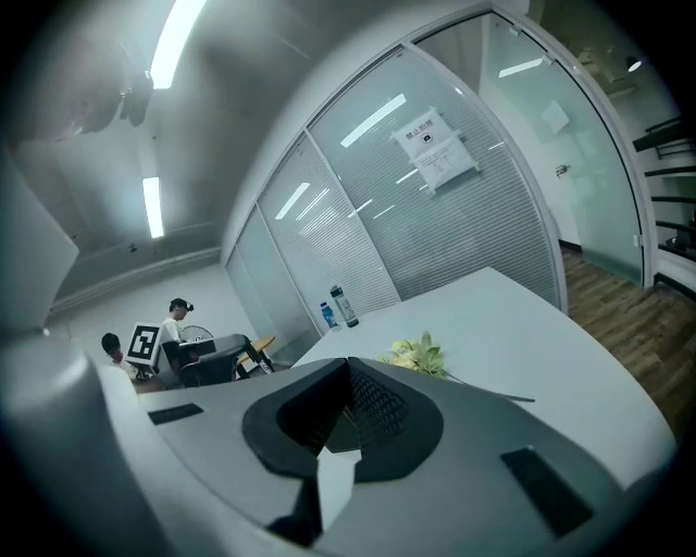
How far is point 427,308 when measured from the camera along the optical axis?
0.663 metres

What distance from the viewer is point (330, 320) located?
98.9cm

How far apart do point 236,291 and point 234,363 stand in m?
3.860

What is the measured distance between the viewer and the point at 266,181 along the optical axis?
5.427 feet

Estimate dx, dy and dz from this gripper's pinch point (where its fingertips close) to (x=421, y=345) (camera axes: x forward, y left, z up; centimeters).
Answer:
(26.7, -19.1, -11.5)

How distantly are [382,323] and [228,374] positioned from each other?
0.675m

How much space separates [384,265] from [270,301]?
77.86 inches

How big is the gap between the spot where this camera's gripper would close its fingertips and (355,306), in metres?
1.409

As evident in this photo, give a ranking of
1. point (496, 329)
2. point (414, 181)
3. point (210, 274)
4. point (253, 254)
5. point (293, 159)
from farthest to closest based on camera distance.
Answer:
point (210, 274) > point (253, 254) > point (293, 159) > point (414, 181) > point (496, 329)

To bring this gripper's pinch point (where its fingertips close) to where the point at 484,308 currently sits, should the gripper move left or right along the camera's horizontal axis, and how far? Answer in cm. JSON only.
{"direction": "right", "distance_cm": 43.7}

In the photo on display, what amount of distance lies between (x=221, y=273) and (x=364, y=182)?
384.9 cm

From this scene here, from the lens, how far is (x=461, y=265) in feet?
3.077

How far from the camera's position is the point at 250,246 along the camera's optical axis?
90.92 inches

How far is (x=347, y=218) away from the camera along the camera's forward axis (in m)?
1.274

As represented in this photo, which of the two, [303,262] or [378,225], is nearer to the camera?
[378,225]

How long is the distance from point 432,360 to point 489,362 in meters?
0.125

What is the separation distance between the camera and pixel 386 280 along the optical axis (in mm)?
1247

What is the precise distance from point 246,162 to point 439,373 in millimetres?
2895

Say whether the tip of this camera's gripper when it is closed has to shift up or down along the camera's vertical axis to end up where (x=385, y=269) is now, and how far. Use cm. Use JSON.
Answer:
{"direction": "up", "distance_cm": 12.1}

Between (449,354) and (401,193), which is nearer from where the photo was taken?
(449,354)

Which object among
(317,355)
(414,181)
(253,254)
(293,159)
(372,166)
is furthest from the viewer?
(253,254)

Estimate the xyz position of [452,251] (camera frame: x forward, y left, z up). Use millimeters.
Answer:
(945, -675, 170)

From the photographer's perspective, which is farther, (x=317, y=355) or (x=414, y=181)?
(x=414, y=181)

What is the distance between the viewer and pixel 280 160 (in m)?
1.453

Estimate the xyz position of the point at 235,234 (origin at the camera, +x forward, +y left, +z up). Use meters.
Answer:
(2.515, 1.972, 0.771)

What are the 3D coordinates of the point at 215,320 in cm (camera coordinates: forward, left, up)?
(293.6, 284.3, -90.9)

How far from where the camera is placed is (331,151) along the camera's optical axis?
3.818 feet
